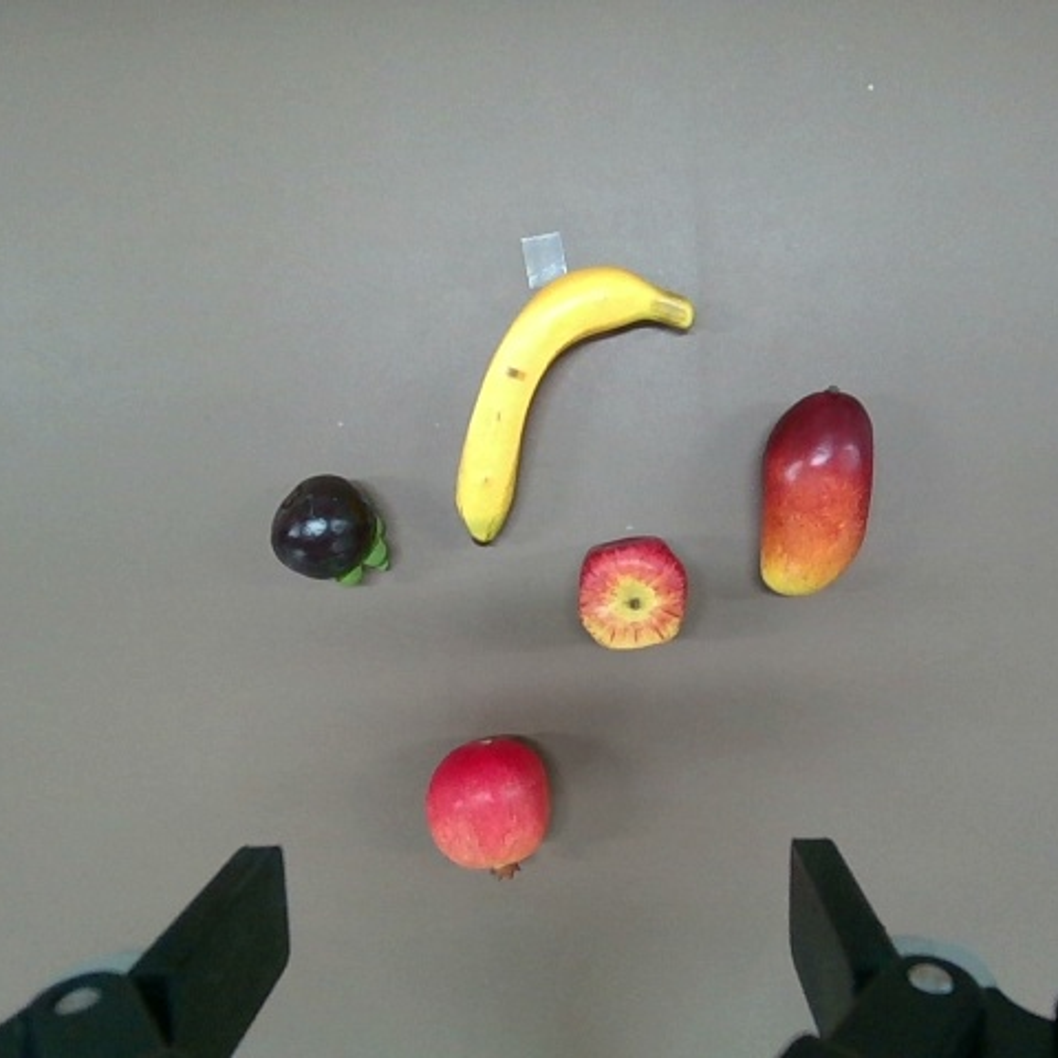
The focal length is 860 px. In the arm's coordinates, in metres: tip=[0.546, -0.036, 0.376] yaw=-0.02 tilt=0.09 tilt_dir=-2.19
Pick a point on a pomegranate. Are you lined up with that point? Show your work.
Pomegranate: pixel (490, 792)
Where the gripper would land: (607, 555)
Gap right in the image ~ -0.072 m
Gap up in the image ~ -0.141 m
Image right, in the arm's axes = (cos(yaw), sin(yaw)) = (cos(-0.02), sin(-0.02)) = (1.000, -0.020)
Image up, in the arm's axes = (-sin(yaw), cos(yaw)) = (0.020, 1.000)
Move = gap right * image right + gap up * image up = -0.072 * (1.000, -0.020) + (-0.141) * (0.020, 1.000) = (-0.075, -0.140) m
Target = tip + move = (0.546, -0.036) + (-0.075, -0.140) = (0.471, -0.176) m
Length of the move = sqrt((-0.075)**2 + (-0.140)**2) = 0.159 m
Lined up (within 0.02 m)? 0.159 >= 0.02, so no
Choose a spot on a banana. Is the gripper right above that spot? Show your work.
Banana: pixel (587, 303)
Where the gripper would land: (607, 555)
Gap right in the image ~ -0.009 m
Gap up in the image ~ 0.143 m
Image right, in the arm's axes = (cos(yaw), sin(yaw)) = (cos(-0.02), sin(-0.02)) = (1.000, -0.020)
Image up, in the arm's axes = (-sin(yaw), cos(yaw)) = (0.020, 1.000)
Move = gap right * image right + gap up * image up = -0.009 * (1.000, -0.020) + 0.143 * (0.020, 1.000) = (-0.006, 0.143) m
Target = tip + move = (0.546, -0.036) + (-0.006, 0.143) = (0.540, 0.107) m
Length of the move = sqrt((-0.006)**2 + 0.143**2) = 0.143 m
Lined up (within 0.02 m)? 0.143 >= 0.02, so no
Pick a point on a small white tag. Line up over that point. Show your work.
Small white tag: pixel (543, 254)
Where the gripper would land: (607, 555)
Gap right in the image ~ -0.038 m
Gap up in the image ~ 0.176 m
Image right, in the arm's axes = (cos(yaw), sin(yaw)) = (cos(-0.02), sin(-0.02)) = (1.000, -0.020)
Image up, in the arm's axes = (-sin(yaw), cos(yaw)) = (0.020, 1.000)
Move = gap right * image right + gap up * image up = -0.038 * (1.000, -0.020) + 0.176 * (0.020, 1.000) = (-0.034, 0.177) m
Target = tip + move = (0.546, -0.036) + (-0.034, 0.177) = (0.512, 0.141) m
Length of the move = sqrt((-0.034)**2 + 0.177**2) = 0.180 m
Lined up already (within 0.02 m)? 0.180 >= 0.02, so no
